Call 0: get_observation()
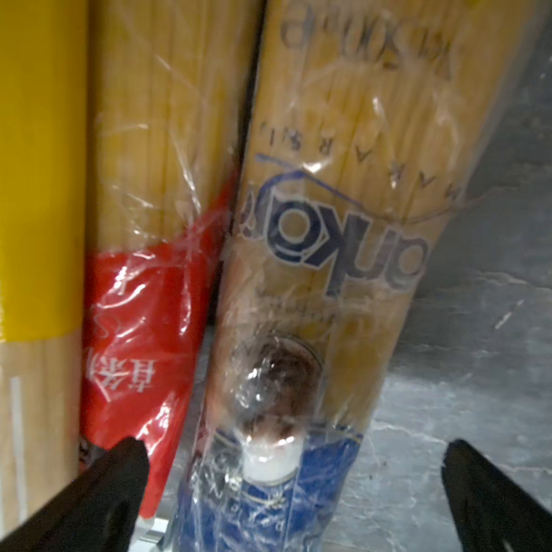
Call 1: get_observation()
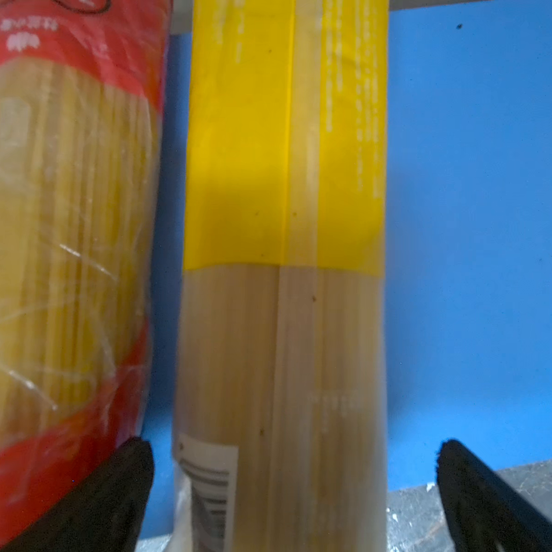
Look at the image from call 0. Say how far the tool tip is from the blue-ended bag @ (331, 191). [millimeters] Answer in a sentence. From the fingertips, the distance to the blue-ended bag @ (331, 191) comes to 73 mm.
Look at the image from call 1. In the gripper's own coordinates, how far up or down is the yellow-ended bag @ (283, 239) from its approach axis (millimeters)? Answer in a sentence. In the gripper's frame, the yellow-ended bag @ (283, 239)'s up/down displacement from the approach line is 51 mm up.
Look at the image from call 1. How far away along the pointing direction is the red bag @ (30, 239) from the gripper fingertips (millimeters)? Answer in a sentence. In the gripper's forward direction, the gap from the tips to the red bag @ (30, 239) measures 28 mm.
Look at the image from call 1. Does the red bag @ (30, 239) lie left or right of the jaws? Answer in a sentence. Horizontally, the red bag @ (30, 239) is offset from the gripper to the left.
